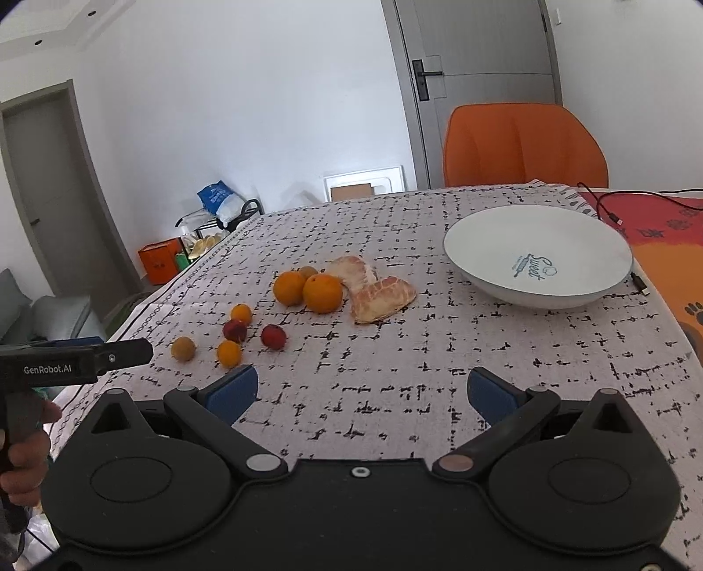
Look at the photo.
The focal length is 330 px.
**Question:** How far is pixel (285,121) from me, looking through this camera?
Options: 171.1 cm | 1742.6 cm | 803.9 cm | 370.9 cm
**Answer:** 171.1 cm

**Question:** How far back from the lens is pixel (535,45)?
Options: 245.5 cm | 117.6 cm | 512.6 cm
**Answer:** 117.6 cm

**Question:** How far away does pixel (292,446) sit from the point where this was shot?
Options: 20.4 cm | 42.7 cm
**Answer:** 20.4 cm

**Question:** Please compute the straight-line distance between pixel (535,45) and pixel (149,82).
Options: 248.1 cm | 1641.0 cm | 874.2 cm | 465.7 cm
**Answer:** 248.1 cm

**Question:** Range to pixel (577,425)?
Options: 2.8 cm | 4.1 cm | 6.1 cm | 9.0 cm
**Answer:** 6.1 cm

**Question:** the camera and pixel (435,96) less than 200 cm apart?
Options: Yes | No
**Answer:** Yes

